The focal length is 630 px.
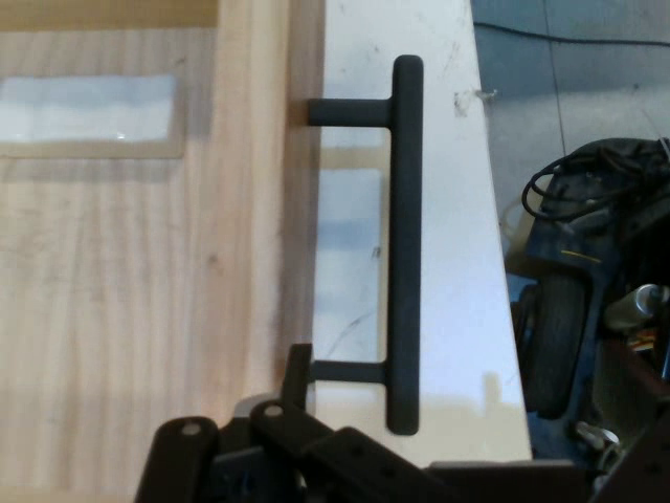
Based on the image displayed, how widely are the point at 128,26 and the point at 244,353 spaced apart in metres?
0.230

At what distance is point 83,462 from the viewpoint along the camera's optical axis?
33.8 centimetres

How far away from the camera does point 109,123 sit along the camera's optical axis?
34.7 centimetres

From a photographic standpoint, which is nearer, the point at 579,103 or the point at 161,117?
the point at 161,117

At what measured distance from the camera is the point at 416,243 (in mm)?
293

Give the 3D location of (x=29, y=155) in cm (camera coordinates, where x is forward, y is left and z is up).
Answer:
(36.3, 17.3, 5.4)

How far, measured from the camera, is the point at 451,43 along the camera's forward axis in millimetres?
384

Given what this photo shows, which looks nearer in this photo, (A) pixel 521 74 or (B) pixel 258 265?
(B) pixel 258 265

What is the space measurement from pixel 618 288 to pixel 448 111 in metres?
0.457

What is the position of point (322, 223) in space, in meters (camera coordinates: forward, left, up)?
(0.371, 0.007, 0.016)

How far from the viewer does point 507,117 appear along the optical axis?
96.6cm

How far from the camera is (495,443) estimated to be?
33.4 centimetres

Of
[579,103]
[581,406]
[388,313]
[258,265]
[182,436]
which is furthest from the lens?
[579,103]

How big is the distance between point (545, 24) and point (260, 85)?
33.76 inches

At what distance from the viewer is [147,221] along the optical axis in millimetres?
356

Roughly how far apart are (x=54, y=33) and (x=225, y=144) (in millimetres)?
191

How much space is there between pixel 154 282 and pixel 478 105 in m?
0.213

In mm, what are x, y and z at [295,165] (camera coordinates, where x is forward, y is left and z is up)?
(285, 18, 39)

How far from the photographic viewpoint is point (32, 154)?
361mm

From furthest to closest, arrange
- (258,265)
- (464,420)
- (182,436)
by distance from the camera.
(464,420) > (258,265) > (182,436)

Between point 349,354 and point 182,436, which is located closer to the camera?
point 182,436

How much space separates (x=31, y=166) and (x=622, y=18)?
36.11 inches

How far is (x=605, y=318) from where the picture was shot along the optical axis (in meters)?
0.727
